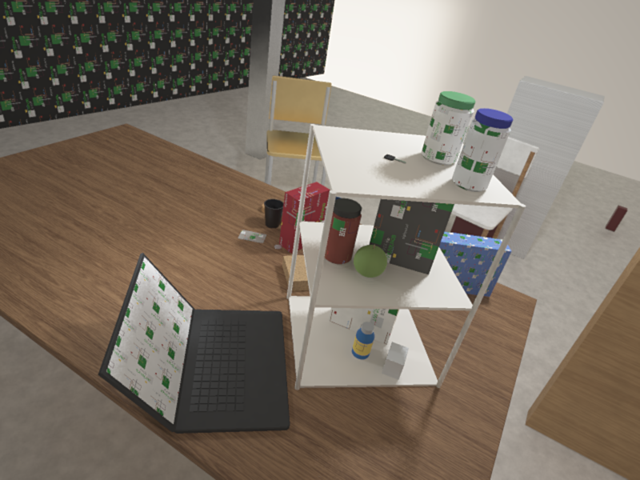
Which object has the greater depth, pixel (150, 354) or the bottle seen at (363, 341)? bottle seen at (363, 341)
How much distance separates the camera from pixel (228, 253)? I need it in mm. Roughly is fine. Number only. 1393
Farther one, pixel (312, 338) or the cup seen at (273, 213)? cup seen at (273, 213)
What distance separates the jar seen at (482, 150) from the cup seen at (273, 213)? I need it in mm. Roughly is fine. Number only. 863
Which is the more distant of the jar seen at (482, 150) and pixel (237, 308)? pixel (237, 308)
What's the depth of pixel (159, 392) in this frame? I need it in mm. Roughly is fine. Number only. 880
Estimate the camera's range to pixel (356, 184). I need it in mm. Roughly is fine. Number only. 764
